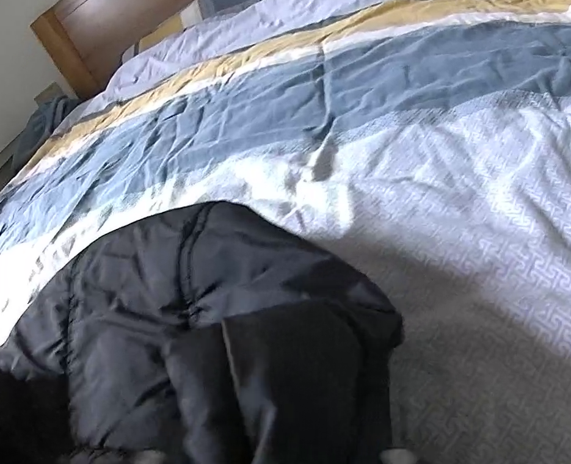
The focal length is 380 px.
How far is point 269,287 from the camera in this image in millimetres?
139

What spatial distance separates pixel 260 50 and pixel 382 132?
1.831ft

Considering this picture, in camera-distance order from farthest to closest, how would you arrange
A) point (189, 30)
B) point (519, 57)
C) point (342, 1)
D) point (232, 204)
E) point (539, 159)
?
1. point (189, 30)
2. point (342, 1)
3. point (519, 57)
4. point (539, 159)
5. point (232, 204)

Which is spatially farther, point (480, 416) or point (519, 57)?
point (519, 57)

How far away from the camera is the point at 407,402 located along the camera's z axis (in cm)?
14.8

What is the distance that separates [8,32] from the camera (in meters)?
1.134

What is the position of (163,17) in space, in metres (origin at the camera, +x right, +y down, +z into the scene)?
(-0.422, -0.791, 1.140)

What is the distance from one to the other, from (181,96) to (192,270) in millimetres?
618

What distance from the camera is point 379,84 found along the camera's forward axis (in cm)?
41.6

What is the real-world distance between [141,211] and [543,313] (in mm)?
380

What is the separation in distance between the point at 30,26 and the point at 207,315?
1.658 m

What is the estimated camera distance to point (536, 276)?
6.61 inches

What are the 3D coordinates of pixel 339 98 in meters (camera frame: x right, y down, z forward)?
(0.064, -0.158, 0.419)

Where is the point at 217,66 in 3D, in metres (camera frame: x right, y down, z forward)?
(-0.151, -0.389, 0.800)

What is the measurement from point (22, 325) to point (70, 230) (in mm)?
270

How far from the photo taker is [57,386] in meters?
0.178

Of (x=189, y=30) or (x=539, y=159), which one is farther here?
(x=189, y=30)

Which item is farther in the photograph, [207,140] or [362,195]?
[207,140]

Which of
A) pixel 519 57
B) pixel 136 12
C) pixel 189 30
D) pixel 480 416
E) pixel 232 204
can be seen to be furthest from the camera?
pixel 136 12

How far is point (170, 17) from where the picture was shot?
3.732 feet

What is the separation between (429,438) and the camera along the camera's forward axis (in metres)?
0.131

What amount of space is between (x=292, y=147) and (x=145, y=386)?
0.896 ft

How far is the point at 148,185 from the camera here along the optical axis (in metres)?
0.432
